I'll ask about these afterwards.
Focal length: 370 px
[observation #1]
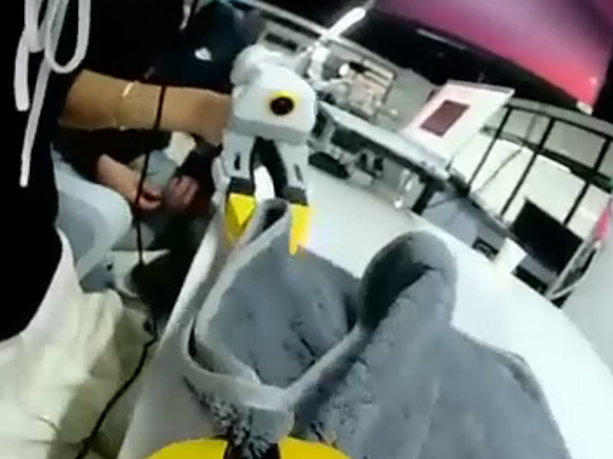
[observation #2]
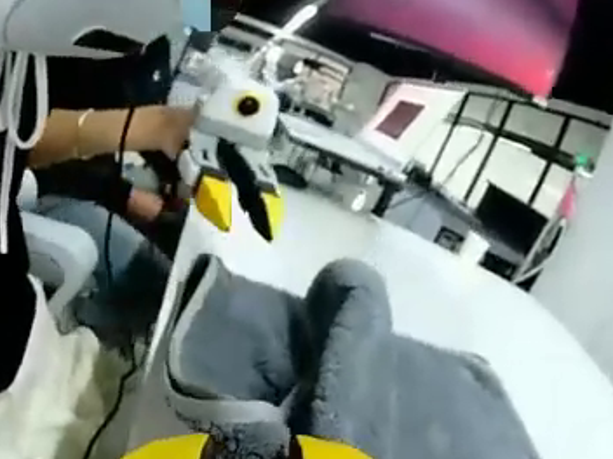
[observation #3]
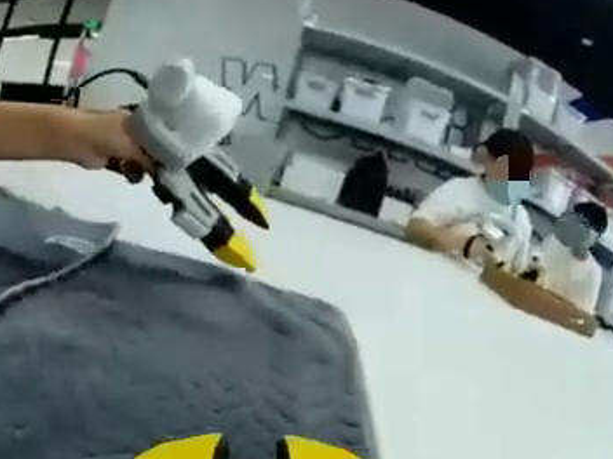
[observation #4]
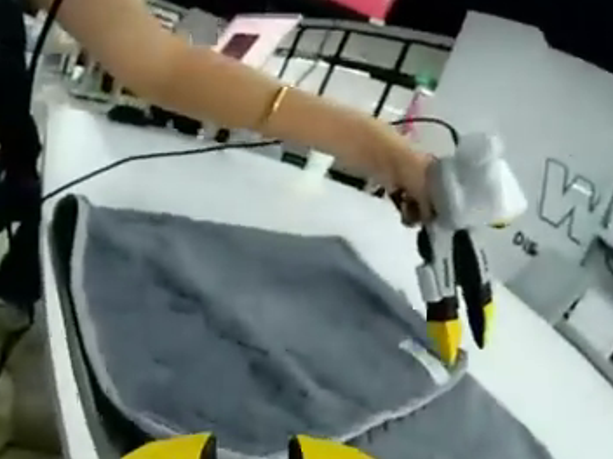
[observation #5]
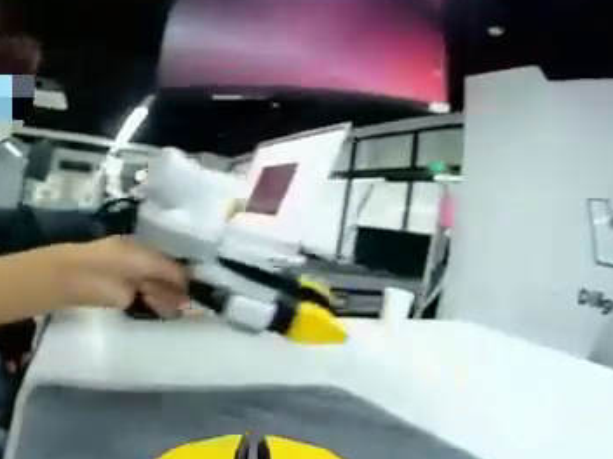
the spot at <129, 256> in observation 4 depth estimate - 0.227 m.
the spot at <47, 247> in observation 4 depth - 0.212 m.
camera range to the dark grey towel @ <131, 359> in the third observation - 0.184 m.
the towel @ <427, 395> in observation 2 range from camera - 0.274 m.
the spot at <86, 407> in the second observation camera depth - 0.279 m.
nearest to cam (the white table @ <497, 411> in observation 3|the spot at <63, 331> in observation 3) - The spot at <63, 331> in observation 3.
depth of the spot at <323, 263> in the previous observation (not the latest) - 0.388 m.
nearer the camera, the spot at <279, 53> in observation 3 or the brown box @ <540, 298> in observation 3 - The brown box @ <540, 298> in observation 3.
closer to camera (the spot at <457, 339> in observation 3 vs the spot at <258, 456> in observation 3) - The spot at <258, 456> in observation 3.
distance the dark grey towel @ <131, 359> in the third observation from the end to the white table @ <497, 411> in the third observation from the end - 0.298 m.
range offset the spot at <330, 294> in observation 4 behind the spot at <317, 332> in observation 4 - 0.068 m.
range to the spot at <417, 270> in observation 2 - 0.676 m.
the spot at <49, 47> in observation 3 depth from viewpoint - 3.047 m.
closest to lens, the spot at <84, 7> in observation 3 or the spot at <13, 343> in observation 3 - The spot at <13, 343> in observation 3.
